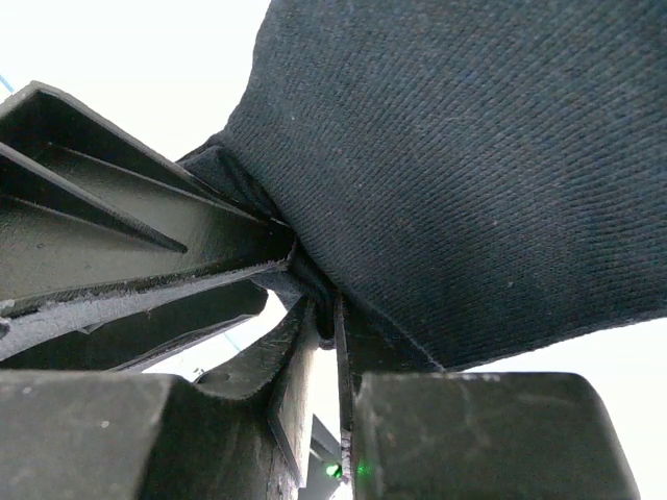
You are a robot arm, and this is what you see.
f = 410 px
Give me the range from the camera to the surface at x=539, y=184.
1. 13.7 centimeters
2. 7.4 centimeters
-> 2.
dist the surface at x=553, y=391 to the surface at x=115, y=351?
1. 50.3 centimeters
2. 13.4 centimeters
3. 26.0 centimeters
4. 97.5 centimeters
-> 2.
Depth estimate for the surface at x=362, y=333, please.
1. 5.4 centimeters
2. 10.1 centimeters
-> 2.
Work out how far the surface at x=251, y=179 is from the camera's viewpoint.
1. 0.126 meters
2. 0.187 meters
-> 1.
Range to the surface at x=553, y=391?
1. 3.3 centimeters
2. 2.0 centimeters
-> 1.
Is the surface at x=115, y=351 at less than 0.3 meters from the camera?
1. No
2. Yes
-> 2.
